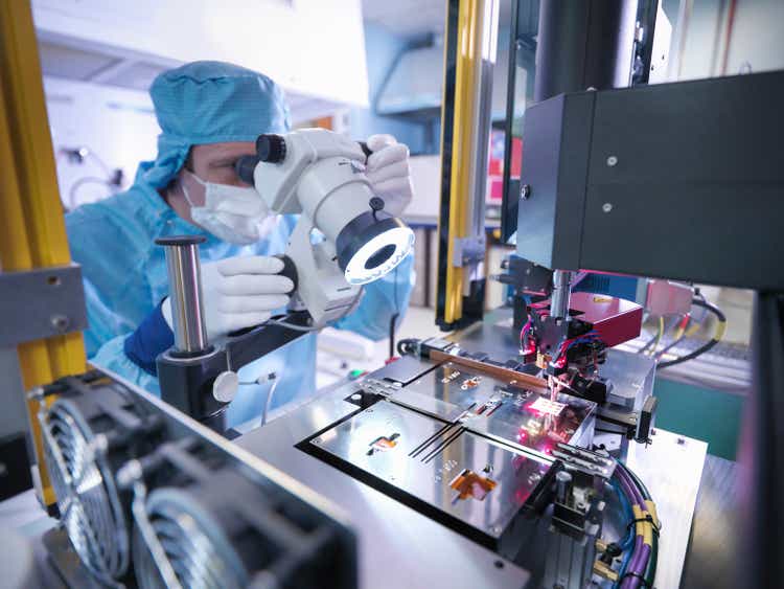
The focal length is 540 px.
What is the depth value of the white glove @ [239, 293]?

62 cm.

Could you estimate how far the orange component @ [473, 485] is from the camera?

49 cm.

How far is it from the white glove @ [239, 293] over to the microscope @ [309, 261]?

9 cm.

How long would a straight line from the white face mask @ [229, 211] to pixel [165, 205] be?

15 cm.

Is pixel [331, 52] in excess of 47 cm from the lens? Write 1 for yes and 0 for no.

1

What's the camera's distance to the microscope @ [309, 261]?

64 cm.

